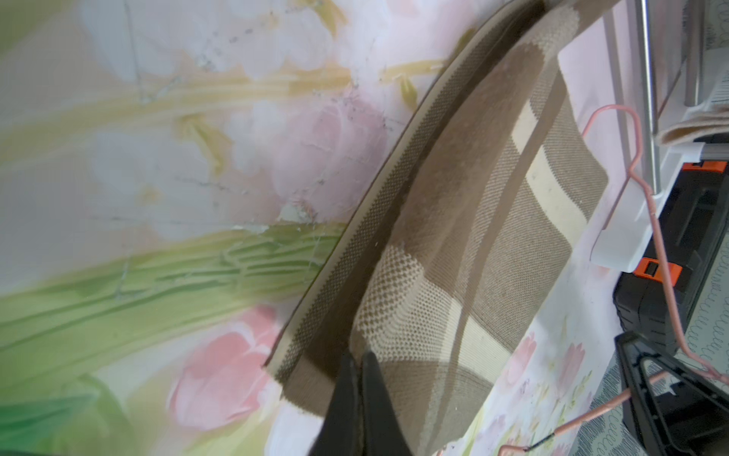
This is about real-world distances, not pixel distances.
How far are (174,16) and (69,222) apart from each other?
83 millimetres

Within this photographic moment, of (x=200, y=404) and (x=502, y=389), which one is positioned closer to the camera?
(x=200, y=404)

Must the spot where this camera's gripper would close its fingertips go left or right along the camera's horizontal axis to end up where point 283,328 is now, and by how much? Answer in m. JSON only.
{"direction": "left", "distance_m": 0.044}

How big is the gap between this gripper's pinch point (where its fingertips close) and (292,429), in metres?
0.110

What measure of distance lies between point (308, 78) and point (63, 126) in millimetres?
95

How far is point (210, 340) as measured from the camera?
12.8 centimetres

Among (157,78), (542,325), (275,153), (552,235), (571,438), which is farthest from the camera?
(571,438)

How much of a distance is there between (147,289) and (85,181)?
0.046 m

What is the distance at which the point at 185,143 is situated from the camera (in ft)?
0.356

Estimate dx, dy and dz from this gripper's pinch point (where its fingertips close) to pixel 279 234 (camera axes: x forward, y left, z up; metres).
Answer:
(0.041, 0.043, 0.045)

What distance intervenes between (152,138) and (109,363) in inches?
3.61

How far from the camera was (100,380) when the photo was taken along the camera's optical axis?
109mm

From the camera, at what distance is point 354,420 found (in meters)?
0.066

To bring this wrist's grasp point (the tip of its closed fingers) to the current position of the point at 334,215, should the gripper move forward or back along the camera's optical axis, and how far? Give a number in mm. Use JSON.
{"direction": "forward", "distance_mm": 55}

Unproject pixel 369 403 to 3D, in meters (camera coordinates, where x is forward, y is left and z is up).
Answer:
(0.069, -0.002, -0.046)

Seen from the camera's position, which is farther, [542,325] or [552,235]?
[542,325]

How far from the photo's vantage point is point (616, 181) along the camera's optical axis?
379 mm

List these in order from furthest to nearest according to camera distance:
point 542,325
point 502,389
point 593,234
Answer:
1. point 593,234
2. point 542,325
3. point 502,389

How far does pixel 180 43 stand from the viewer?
10.1 centimetres

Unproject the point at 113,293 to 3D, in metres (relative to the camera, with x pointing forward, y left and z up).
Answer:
(0.106, 0.102, -0.028)

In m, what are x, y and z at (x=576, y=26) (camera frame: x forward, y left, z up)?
(0.165, -0.140, 0.119)

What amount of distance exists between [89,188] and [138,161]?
0.018 meters

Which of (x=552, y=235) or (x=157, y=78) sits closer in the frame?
(x=157, y=78)

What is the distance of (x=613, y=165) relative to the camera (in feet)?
1.183

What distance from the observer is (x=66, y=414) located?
10.6 centimetres

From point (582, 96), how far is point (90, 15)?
0.386 meters

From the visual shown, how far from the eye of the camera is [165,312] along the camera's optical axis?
117 mm
